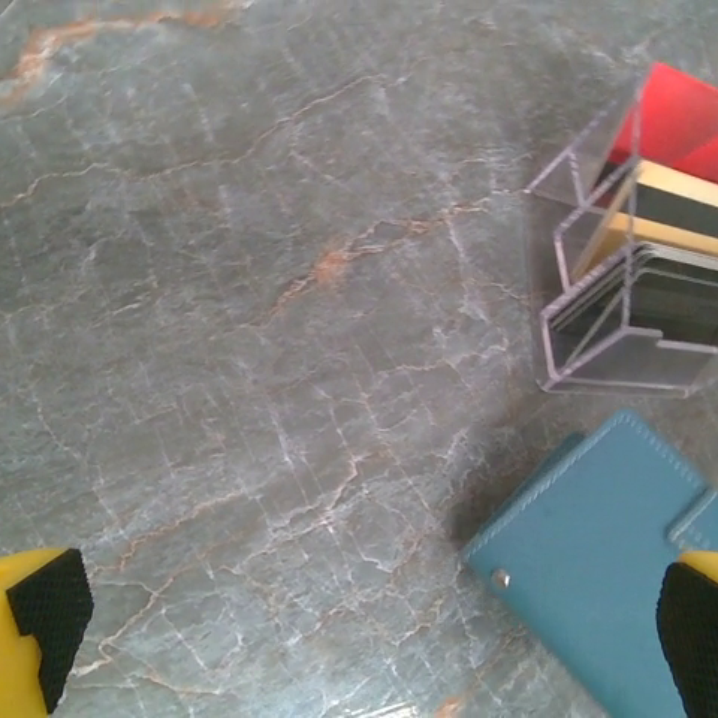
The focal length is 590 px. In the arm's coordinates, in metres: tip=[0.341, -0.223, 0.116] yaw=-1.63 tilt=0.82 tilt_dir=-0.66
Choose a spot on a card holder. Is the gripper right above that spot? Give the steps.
Card holder: at (614, 576)
Where the gripper would land: (203, 531)
Gap right in the image ≈ 0.127 m
Gap up in the image ≈ -0.018 m
Image right, in the arm's axes = (cos(yaw), sin(yaw)) = (cos(-1.63), sin(-1.63)) = (-0.059, -0.998)
Image up, in the arm's axes = (-sin(yaw), cos(yaw)) = (0.998, -0.059)
Move = gap right · image right + gap up · image up = 0.127 · (-0.059, -0.998) + (-0.018) · (0.998, -0.059) = (-0.025, -0.126) m
New position = tip + move = (0.341, -0.223) + (-0.025, -0.126) = (0.316, -0.349) m
Distance to move = √((-0.025)² + (-0.126)²) = 0.128 m
Lined up (within 0.02 m)? 0.128 ≥ 0.02, so no
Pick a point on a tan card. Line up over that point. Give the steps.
Tan card: at (696, 202)
Where the gripper would land: (203, 531)
Gap right in the image ≈ 0.182 m
Gap up in the image ≈ 0.126 m
Image right, in the arm's axes = (cos(yaw), sin(yaw)) = (cos(-1.63), sin(-1.63)) = (-0.059, -0.998)
Image up, in the arm's axes = (-sin(yaw), cos(yaw)) = (0.998, -0.059)
Move = gap right · image right + gap up · image up = 0.182 · (-0.059, -0.998) + 0.126 · (0.998, -0.059) = (0.115, -0.189) m
New position = tip + move = (0.341, -0.223) + (0.115, -0.189) = (0.456, -0.412) m
Distance to move = √(0.115² + (-0.189)²) = 0.221 m
Lined up before the move (within 0.02 m)? 0.221 ≥ 0.02, so no
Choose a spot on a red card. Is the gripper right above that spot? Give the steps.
Red card: at (696, 127)
Where the gripper would land: (203, 531)
Gap right in the image ≈ 0.179 m
Gap up in the image ≈ 0.157 m
Image right, in the arm's axes = (cos(yaw), sin(yaw)) = (cos(-1.63), sin(-1.63)) = (-0.059, -0.998)
Image up, in the arm's axes = (-sin(yaw), cos(yaw)) = (0.998, -0.059)
Move = gap right · image right + gap up · image up = 0.179 · (-0.059, -0.998) + 0.157 · (0.998, -0.059) = (0.146, -0.188) m
New position = tip + move = (0.341, -0.223) + (0.146, -0.188) = (0.487, -0.411) m
Distance to move = √(0.146² + (-0.188)²) = 0.238 m
Lined up (within 0.02 m)? 0.238 ≥ 0.02, so no
